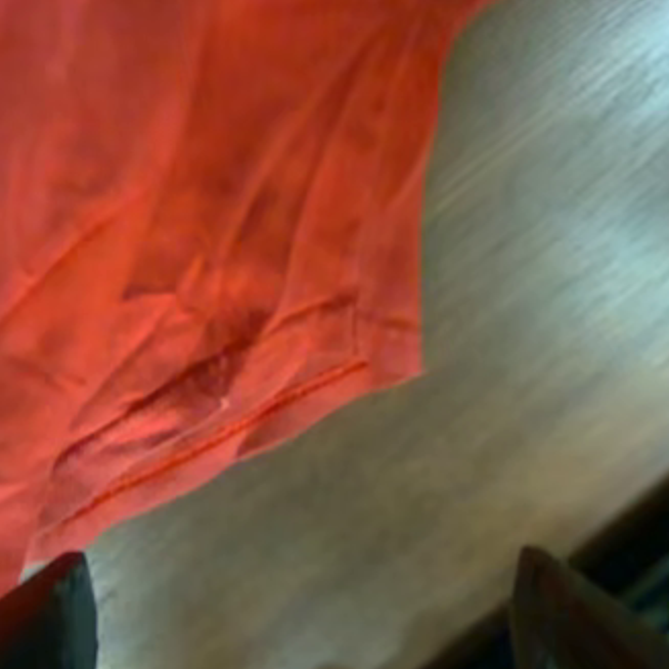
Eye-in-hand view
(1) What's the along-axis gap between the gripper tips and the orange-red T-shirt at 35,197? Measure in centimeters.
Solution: 7.7 centimeters.
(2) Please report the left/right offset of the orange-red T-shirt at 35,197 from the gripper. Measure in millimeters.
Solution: 60 millimeters left.
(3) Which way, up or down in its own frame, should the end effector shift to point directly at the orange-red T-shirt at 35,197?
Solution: Up.
